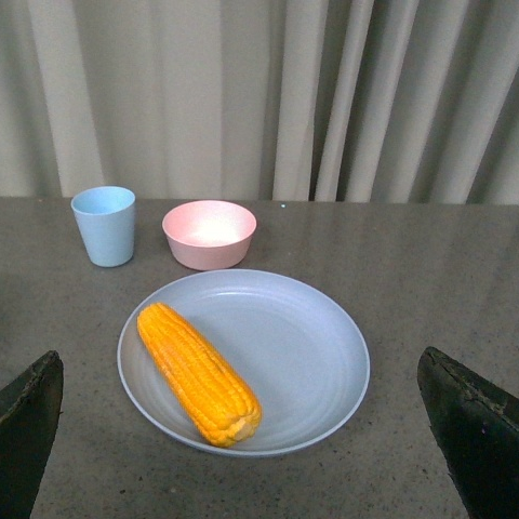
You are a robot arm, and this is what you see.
The real-world width of the corn is close to five centimetres.
The corn sits thirty-four centimetres from the camera.
